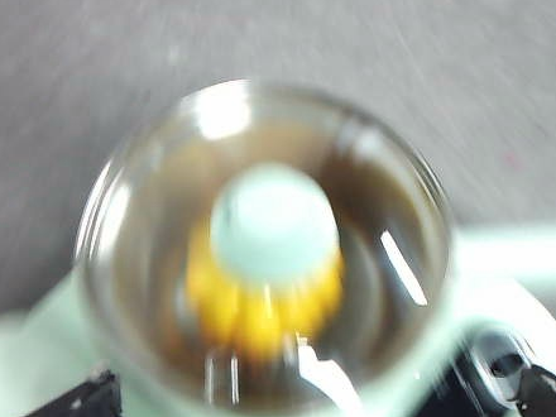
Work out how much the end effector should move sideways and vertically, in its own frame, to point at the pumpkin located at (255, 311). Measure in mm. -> The sideways and vertical offset from the gripper's axis to the pumpkin located at (255, 311) is 28 mm to the left and 37 mm down.
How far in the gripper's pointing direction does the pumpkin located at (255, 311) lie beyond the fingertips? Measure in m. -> About 0.108 m.
